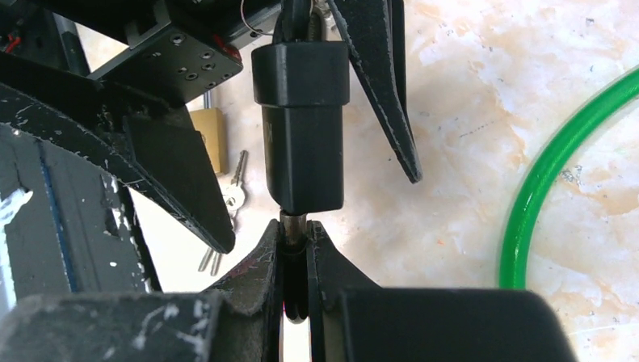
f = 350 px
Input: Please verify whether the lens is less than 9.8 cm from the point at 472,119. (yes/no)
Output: No
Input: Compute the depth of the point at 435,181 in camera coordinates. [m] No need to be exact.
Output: 0.22 m
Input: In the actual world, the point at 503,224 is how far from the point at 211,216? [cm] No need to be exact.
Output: 16 cm
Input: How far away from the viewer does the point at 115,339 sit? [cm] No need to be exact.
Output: 3 cm
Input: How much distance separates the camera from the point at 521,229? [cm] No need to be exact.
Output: 19 cm
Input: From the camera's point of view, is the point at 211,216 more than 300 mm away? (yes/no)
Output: No
